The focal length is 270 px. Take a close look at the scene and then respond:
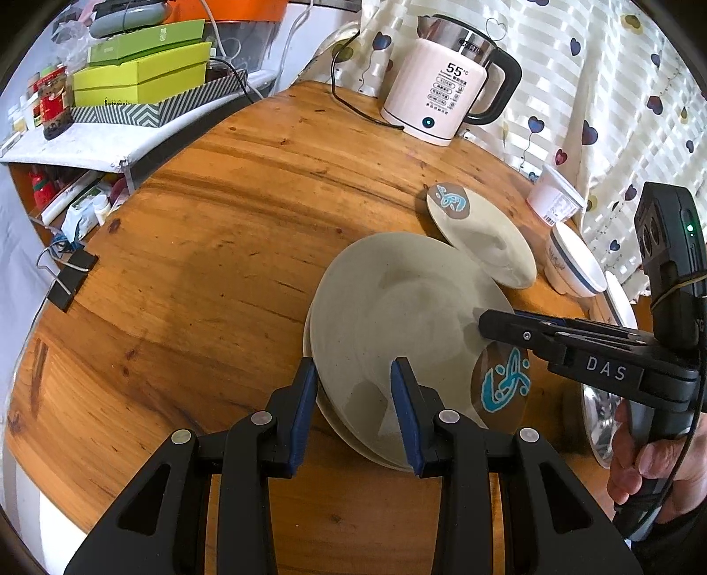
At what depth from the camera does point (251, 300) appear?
0.160m

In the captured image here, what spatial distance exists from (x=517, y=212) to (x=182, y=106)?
21.07 inches

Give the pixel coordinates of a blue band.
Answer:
(575, 261)

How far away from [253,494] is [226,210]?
0.198m

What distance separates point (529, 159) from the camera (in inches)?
21.06

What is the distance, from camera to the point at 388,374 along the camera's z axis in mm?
139

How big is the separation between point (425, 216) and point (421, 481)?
236 mm

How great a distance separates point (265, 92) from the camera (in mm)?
460

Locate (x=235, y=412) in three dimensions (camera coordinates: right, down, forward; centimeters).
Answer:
(-6.1, 6.1, 12.3)

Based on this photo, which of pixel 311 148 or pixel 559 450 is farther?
pixel 311 148

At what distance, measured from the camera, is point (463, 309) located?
0.178 meters

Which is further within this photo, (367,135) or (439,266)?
(367,135)

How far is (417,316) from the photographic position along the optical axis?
0.167m

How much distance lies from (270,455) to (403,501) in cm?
10.4

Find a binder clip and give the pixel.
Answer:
[70,279]

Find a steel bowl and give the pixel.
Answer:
(597, 419)

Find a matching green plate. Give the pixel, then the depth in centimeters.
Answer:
(482,238), 26.6 centimeters

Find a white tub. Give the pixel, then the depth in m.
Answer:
[552, 199], 0.365 m

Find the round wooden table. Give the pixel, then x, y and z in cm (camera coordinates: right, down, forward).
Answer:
(222, 199), at (-10.7, -7.9, 19.6)

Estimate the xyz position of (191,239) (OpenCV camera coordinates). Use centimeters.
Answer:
(-11.6, -4.1, 16.8)

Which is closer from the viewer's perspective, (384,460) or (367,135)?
(384,460)

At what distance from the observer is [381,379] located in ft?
0.444

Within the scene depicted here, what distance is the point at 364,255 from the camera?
0.160m
